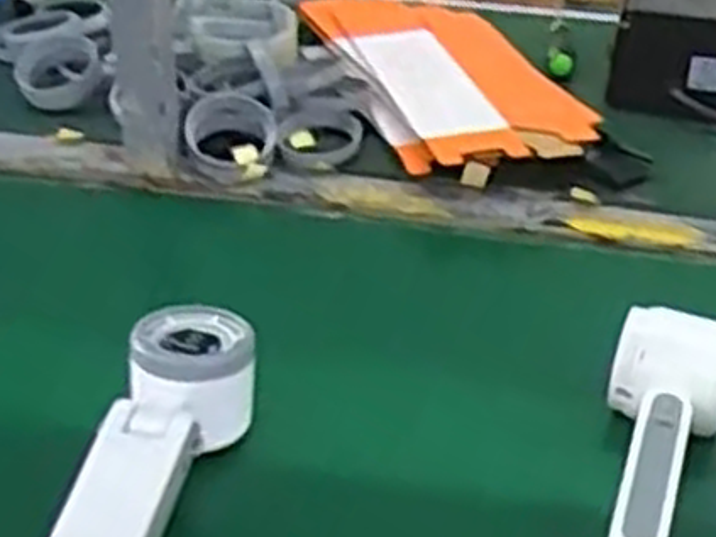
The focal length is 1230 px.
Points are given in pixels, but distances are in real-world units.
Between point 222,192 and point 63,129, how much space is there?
5.31 inches

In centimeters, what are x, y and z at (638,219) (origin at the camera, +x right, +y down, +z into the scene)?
(17.9, -3.1, 77.7)

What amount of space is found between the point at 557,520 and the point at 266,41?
0.414 metres

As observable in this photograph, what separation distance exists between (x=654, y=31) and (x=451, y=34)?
0.566 ft

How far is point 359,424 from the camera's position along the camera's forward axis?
64.4cm

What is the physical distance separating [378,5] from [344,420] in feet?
1.606

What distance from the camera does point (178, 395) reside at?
584 millimetres

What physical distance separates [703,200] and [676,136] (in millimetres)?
79

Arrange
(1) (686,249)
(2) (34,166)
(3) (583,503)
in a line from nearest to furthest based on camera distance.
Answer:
(3) (583,503) → (1) (686,249) → (2) (34,166)

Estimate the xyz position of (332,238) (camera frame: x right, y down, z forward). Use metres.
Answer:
(-0.016, -0.020, 0.790)

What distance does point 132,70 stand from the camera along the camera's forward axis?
78.3 cm

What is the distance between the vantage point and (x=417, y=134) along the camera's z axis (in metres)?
0.822

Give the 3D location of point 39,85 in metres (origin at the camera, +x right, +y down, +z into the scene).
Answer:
(-0.228, -0.131, 0.891)

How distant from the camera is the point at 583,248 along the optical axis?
753mm

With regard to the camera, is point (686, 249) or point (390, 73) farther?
point (390, 73)

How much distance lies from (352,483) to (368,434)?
3.2 centimetres

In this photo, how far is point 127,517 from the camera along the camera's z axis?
536mm

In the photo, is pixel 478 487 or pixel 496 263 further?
pixel 496 263

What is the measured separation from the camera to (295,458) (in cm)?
61.7

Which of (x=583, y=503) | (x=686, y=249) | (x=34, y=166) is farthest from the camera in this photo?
(x=34, y=166)

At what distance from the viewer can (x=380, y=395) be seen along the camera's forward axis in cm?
66.7

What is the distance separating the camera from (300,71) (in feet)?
2.852

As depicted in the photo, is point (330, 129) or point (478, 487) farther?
point (330, 129)
